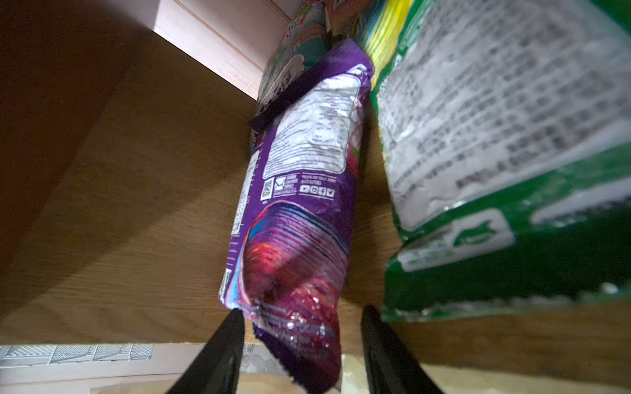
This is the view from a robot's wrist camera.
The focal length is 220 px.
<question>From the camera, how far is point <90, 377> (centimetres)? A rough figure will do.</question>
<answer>54 centimetres.</answer>
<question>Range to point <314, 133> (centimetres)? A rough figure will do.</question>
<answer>11 centimetres.</answer>
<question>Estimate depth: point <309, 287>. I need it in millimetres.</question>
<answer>90 millimetres.</answer>
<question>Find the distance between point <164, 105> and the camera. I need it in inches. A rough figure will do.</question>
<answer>8 inches.</answer>
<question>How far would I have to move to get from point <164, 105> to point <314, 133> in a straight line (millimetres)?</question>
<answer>170 millimetres.</answer>
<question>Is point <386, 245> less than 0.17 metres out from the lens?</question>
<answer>Yep.</answer>
